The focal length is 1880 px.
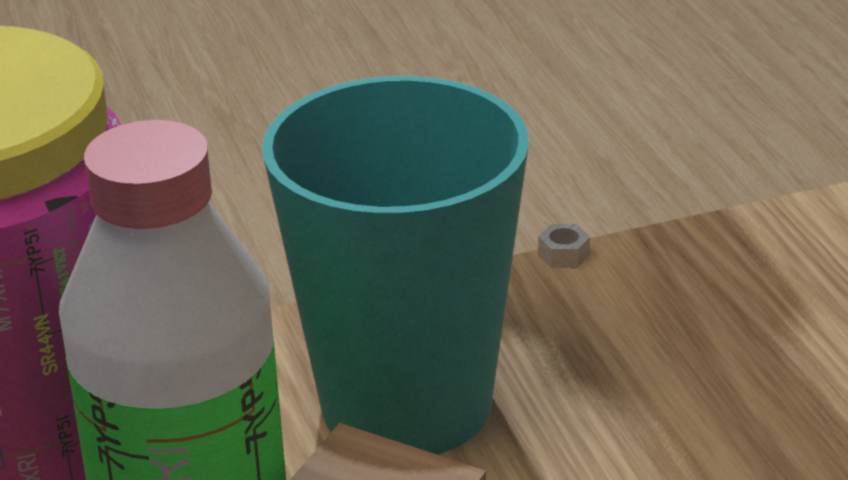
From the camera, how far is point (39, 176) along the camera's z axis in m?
0.501

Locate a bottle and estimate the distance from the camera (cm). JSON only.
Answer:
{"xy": [168, 321], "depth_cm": 46.1}

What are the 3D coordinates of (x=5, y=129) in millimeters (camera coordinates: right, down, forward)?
(-112, -29, 501)

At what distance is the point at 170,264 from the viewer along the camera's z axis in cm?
45.9

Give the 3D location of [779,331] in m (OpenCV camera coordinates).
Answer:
(0.120, 0.031, 0.634)

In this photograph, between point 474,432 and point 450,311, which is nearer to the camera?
point 450,311

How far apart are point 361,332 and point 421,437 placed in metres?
0.047

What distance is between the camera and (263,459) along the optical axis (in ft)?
1.628

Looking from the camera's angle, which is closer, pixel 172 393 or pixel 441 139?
pixel 172 393

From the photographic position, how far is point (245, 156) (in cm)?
204.0

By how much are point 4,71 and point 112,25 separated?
1814 mm

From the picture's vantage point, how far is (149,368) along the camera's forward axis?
0.463m

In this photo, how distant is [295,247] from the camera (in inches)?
21.56

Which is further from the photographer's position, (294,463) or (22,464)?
(294,463)

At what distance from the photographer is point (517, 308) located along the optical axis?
0.649 meters

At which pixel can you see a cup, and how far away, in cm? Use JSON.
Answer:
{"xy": [404, 268], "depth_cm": 53.3}

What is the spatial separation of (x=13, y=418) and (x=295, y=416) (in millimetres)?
104

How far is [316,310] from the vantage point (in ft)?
1.829

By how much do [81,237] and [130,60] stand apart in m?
1.748
